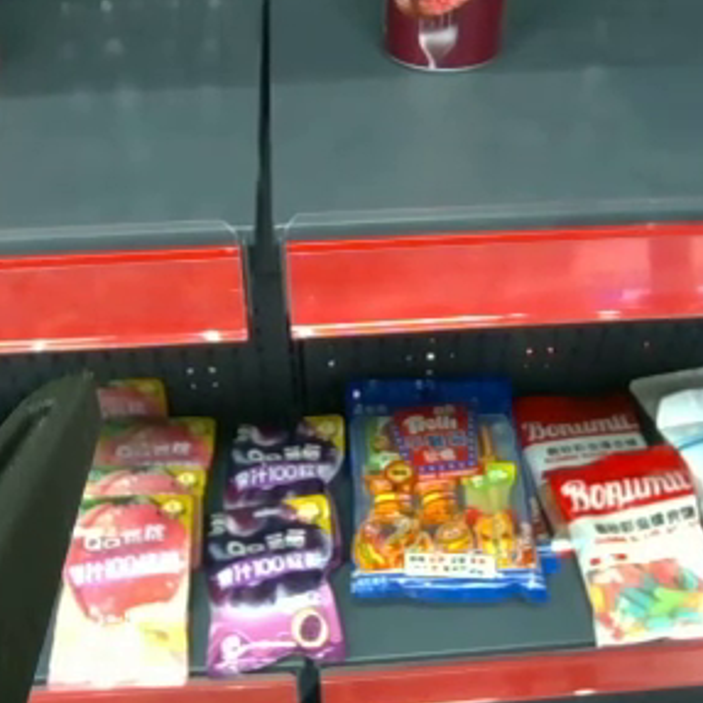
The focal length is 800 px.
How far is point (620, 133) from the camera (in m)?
0.362
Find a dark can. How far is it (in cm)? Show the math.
Position in the image: (439, 30)
Edges: (385, 28), (500, 28)
Size in pixels = 500 - 385 = 115 px
Actual size ≈ 5.9 cm
Distance = focal length × actual size / size in pixels = 800 × 5.9 / 115 = 41.0 cm
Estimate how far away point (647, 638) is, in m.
0.610
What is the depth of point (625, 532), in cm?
63.7
